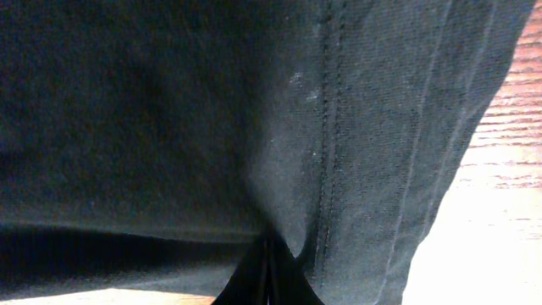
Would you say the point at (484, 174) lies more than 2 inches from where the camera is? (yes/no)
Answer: Yes
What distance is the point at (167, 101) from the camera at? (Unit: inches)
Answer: 2.9 inches
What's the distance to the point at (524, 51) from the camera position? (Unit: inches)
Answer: 2.6 inches
